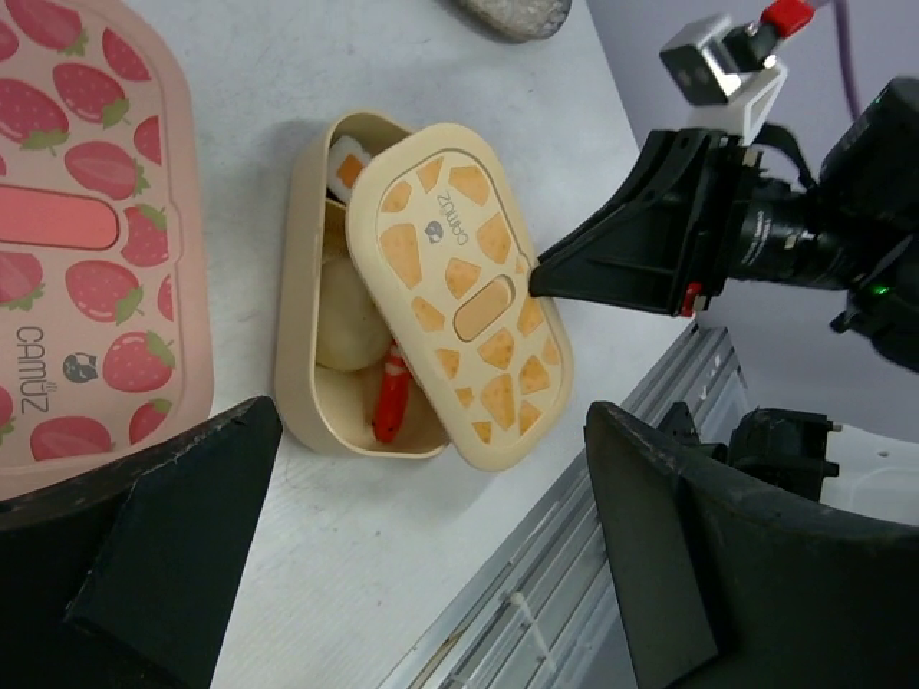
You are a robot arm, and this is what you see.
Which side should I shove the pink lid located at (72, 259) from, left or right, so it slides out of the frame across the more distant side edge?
left
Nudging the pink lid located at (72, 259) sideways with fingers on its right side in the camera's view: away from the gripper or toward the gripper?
away from the gripper
